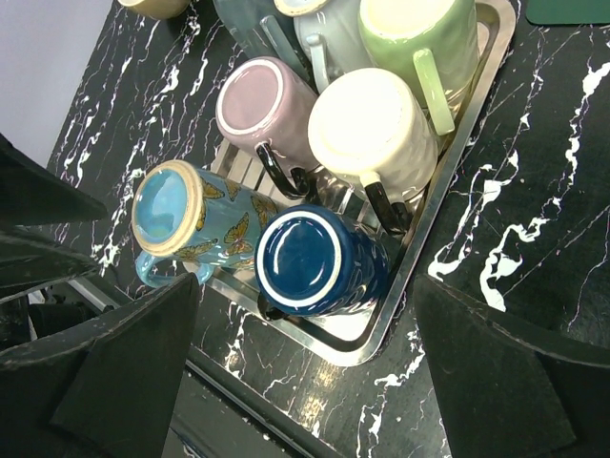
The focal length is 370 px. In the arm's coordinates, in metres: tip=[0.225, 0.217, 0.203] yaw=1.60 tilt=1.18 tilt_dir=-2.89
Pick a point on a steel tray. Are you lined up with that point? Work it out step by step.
Steel tray: at (346, 339)
Spot straight below the gripper: (418, 306)
Gap right in the picture ~ -0.064 m
Gap up in the picture ~ -0.026 m
Picture right, in the arm's axes = (cos(yaw), sin(yaw)) = (cos(1.60), sin(1.60)) = (-0.029, 1.000)
Picture up, in the arm's axes = (-sin(yaw), cos(yaw)) = (-1.000, -0.029)
Move = gap right * picture right + gap up * picture up = -0.064 * (-0.029, 1.000) + (-0.026) * (-1.000, -0.029) = (0.028, -0.063) m
New position = tip + move = (0.225, 0.217) + (0.028, -0.063) = (0.253, 0.154) m
Length of the move = sqrt(0.028**2 + (-0.063)**2) = 0.069 m
Lined up (within 0.02 m)? 0.069 >= 0.02, so no
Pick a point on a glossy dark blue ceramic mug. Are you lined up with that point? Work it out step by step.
Glossy dark blue ceramic mug: at (320, 264)
Spot straight below the gripper: (418, 306)
Gap right in the picture ~ -0.045 m
Gap up in the picture ~ 0.026 m
Picture right, in the arm's axes = (cos(yaw), sin(yaw)) = (cos(1.60), sin(1.60)) = (-0.029, 1.000)
Picture up, in the arm's axes = (-sin(yaw), cos(yaw)) = (-1.000, -0.029)
Move = gap right * picture right + gap up * picture up = -0.045 * (-0.029, 1.000) + 0.026 * (-1.000, -0.029) = (-0.025, -0.046) m
New position = tip + move = (0.225, 0.217) + (-0.025, -0.046) = (0.200, 0.171) m
Length of the move = sqrt((-0.025)**2 + (-0.046)**2) = 0.052 m
Lined up (within 0.02 m)? 0.052 >= 0.02, so no
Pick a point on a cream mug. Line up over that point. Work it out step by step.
Cream mug: at (372, 135)
Spot straight below the gripper: (418, 306)
Gap right in the picture ~ -0.001 m
Gap up in the picture ~ 0.113 m
Picture right, in the arm's axes = (cos(yaw), sin(yaw)) = (cos(1.60), sin(1.60)) = (-0.029, 1.000)
Picture up, in the arm's axes = (-sin(yaw), cos(yaw)) = (-1.000, -0.029)
Move = gap right * picture right + gap up * picture up = -0.001 * (-0.029, 1.000) + 0.113 * (-1.000, -0.029) = (-0.113, -0.004) m
New position = tip + move = (0.225, 0.217) + (-0.113, -0.004) = (0.112, 0.213) m
Length of the move = sqrt((-0.113)**2 + (-0.004)**2) = 0.113 m
Lined up before moving (within 0.02 m)? 0.113 >= 0.02, so no
